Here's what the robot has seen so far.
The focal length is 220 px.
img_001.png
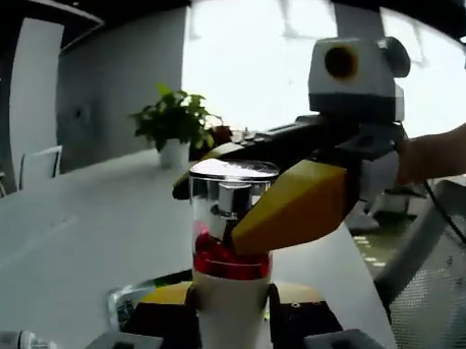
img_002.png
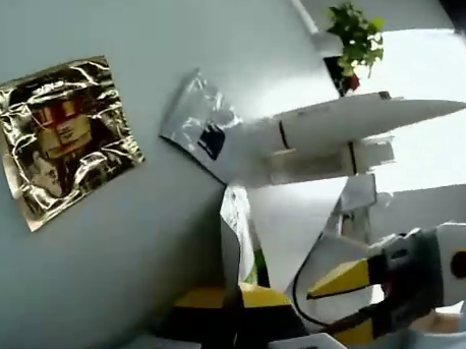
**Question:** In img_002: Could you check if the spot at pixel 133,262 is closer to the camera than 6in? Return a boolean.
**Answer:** True

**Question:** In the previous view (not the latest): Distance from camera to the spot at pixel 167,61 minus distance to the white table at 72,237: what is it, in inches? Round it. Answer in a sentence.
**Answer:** The extra depth of the spot at pixel 167,61 over the white table at 72,237 is 71in.

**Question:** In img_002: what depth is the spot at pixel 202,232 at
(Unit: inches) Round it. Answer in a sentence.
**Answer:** The distance between the lens and the spot at pixel 202,232 is 5in.

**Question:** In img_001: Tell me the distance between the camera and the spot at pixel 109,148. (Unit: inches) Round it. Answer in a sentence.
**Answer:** The camera is separated from the spot at pixel 109,148 by 94in.

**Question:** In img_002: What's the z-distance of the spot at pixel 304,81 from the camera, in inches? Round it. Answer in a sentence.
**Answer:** Relative to the camera, the spot at pixel 304,81 sits at a depth of 16in.

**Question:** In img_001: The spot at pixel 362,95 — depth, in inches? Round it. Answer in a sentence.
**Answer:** Along the camera's viewing axis, the spot at pixel 362,95 is 5in out.

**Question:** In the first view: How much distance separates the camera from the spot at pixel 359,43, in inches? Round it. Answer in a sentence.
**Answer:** The z-distance from the camera to the spot at pixel 359,43 is 4in.

